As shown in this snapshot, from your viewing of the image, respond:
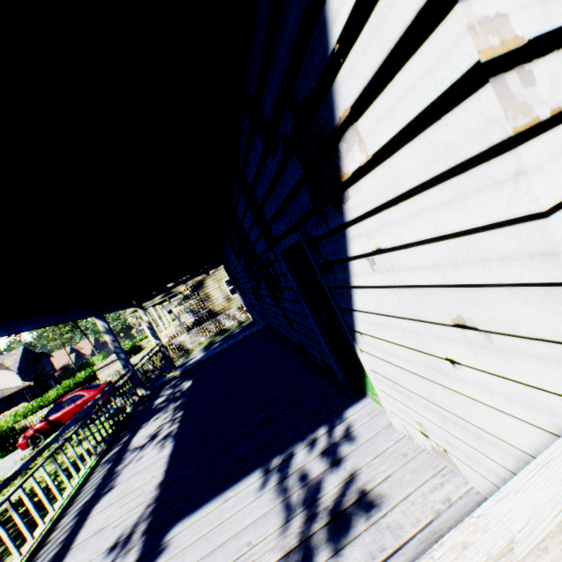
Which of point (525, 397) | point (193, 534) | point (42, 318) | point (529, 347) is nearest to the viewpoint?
point (529, 347)

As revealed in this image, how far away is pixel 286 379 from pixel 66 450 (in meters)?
12.4

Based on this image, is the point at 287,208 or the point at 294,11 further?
the point at 287,208

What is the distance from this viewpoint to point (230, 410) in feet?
17.3

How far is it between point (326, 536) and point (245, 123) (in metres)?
3.60

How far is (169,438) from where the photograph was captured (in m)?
5.39

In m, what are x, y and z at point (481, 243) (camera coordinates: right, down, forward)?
(0.76, -0.14, 1.06)

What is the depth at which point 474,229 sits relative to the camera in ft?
3.49

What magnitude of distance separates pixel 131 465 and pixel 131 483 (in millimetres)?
694

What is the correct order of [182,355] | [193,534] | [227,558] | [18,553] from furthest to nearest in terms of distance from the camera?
1. [182,355]
2. [18,553]
3. [193,534]
4. [227,558]

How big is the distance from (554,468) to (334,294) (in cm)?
189

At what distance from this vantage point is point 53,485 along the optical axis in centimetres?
477

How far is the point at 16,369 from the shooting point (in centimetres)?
5599

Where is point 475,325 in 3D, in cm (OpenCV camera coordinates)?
(89, 20, 128)

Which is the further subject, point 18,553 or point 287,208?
point 18,553

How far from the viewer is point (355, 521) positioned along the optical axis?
222 cm

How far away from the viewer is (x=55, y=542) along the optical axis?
13.0 feet

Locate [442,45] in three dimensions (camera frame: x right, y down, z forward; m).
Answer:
(0.50, -0.72, 0.87)

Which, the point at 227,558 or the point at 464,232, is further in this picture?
the point at 227,558

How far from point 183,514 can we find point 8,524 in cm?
884

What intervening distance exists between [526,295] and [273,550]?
8.86 feet

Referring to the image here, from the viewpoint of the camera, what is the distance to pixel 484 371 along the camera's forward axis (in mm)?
1376

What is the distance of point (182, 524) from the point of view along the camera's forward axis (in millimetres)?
3102
